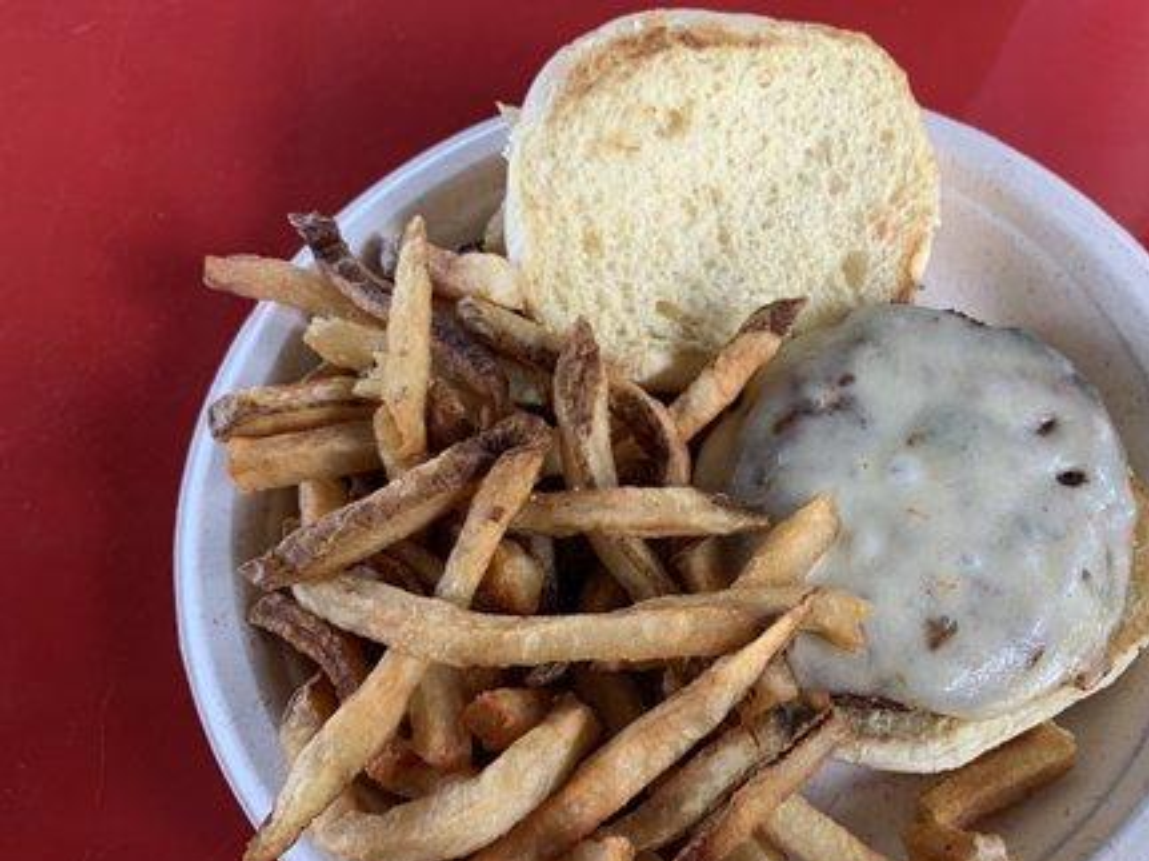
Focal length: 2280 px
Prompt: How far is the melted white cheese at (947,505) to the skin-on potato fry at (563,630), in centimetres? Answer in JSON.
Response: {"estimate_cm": 10.4}

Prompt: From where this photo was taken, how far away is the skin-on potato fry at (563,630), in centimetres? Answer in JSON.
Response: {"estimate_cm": 47.9}

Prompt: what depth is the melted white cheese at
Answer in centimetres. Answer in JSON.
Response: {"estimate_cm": 53.1}

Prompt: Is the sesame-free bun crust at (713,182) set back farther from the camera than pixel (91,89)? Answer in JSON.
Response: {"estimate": false}

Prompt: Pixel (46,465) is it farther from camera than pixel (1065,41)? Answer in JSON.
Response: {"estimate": false}

